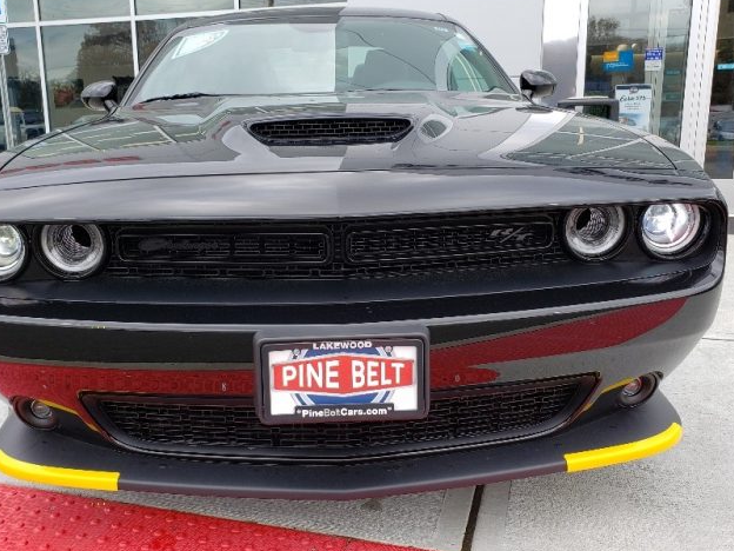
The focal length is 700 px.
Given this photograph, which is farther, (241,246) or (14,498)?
(14,498)

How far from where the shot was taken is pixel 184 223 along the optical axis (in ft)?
4.81

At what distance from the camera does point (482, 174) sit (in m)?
1.55

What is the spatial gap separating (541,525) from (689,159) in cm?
102

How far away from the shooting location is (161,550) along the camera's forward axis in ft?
5.72

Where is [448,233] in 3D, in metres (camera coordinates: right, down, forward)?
(0.19, -0.10, 1.61)

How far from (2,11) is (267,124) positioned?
5407 mm

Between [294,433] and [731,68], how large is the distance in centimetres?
665

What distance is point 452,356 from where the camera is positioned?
1473mm

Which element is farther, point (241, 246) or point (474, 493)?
point (474, 493)

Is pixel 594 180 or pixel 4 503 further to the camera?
pixel 4 503

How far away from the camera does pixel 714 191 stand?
1632 millimetres

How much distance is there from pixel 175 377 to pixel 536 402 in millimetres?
844

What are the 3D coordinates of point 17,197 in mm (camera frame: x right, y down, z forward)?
(-774, -173, 1497)

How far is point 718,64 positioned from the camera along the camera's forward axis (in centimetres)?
672

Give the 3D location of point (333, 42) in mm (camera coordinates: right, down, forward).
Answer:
(-134, -924, 2754)

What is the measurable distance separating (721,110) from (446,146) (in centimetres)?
617

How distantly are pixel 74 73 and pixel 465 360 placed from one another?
9.08m

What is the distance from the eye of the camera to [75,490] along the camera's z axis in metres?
2.03

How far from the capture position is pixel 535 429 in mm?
1668

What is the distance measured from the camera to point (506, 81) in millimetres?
2874
